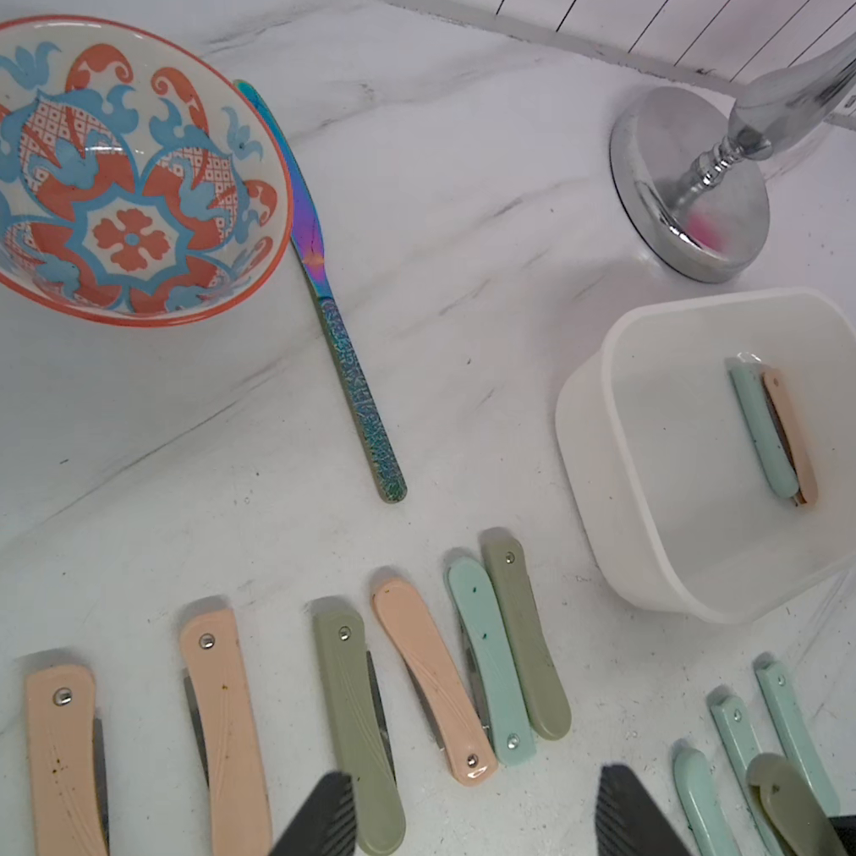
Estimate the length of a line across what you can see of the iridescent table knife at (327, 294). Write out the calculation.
Actual size ≈ 22.1 cm
Edge pixels: (255, 91), (400, 500)
Size in pixels = √((400 - 255)² + (500 - 91)²) = 434 px
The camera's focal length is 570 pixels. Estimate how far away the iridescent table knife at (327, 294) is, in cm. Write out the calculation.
Distance from the camera = focal length × actual size / size in pixels = 570 × 22.1 / 434 = 29.0 cm
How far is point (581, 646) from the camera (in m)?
0.319
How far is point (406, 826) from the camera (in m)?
0.257
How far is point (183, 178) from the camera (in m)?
0.264
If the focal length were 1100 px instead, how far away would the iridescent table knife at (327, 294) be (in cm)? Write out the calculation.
Distance from the camera = focal length × actual size / size in pixels = 1100 × 22.1 / 434 = 56.0 cm
